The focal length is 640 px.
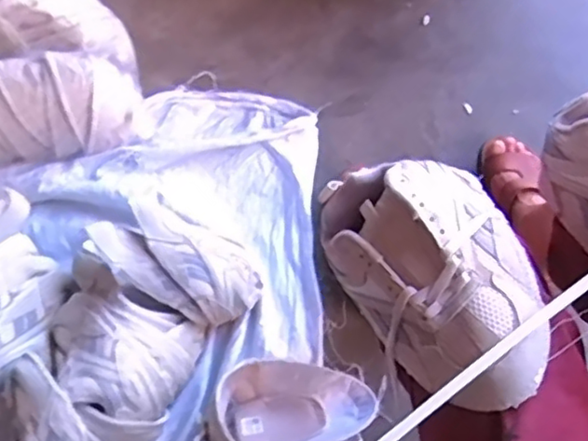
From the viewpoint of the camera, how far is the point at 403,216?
1.481ft

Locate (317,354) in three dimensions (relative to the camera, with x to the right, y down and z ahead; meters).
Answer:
(0.035, 0.192, 0.914)

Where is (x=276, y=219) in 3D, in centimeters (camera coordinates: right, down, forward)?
(-2.4, -0.1, 103.1)

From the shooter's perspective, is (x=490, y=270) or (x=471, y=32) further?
(x=471, y=32)

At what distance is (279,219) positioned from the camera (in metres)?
1.03

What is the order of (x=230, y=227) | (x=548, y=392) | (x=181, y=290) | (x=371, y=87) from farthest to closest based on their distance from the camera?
(x=371, y=87)
(x=230, y=227)
(x=181, y=290)
(x=548, y=392)

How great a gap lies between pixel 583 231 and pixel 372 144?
24.83 inches

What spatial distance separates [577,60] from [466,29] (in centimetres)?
22.3

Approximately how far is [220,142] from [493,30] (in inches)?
22.11

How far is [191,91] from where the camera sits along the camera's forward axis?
3.769 feet

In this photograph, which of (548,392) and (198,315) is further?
(198,315)

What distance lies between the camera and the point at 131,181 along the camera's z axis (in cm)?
106.1

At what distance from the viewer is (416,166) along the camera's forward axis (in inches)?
18.53

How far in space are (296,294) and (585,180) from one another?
0.55 metres

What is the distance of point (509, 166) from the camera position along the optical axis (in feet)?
3.10

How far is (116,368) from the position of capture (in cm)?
79.3

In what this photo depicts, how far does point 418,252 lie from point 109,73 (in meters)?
0.74

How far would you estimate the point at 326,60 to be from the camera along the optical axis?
45.93 inches

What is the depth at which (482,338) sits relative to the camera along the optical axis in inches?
16.39

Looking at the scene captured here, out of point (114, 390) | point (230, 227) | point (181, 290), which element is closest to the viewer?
point (114, 390)

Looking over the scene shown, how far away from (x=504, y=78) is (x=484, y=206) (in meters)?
0.77

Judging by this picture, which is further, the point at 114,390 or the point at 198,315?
the point at 198,315

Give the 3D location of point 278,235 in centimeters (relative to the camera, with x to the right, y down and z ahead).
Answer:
(-2.1, 2.4, 101.7)
